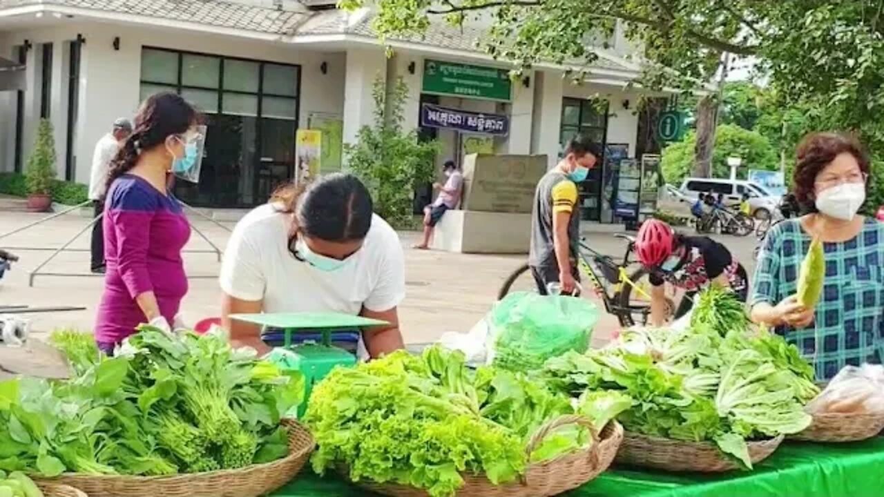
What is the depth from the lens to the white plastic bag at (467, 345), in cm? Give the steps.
Opposite edges: (438, 340), (489, 340)
Real size across the line of sight ≈ 16.1 cm
Size in the image = 489 - 438 = 51 px
Focal length ≈ 1140 px
Depth = focal length × real size / size in the image = 1140 × 16.1 / 51 = 359.9 cm
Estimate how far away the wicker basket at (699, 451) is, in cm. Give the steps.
Opposite edges: (618, 450), (771, 454)
Real size across the line of sight ≈ 34.0 cm
Size in the image = √((771 - 618)² + (454 - 450)²) = 153 px
Depth = focal length × real size / size in the image = 1140 × 34.0 / 153 = 253.3 cm
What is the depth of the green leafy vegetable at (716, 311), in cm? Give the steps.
Opposite edges: (689, 322), (750, 322)
Real size across the line of sight ≈ 18.7 cm
Size in the image = 750 - 689 = 61 px
Depth = focal length × real size / size in the image = 1140 × 18.7 / 61 = 349.5 cm
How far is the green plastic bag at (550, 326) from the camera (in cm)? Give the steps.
Opposite edges: (488, 317), (599, 317)
Real size across the line of sight ≈ 31.8 cm
Size in the image = 599 - 488 = 111 px
Depth = focal length × real size / size in the image = 1140 × 31.8 / 111 = 326.6 cm
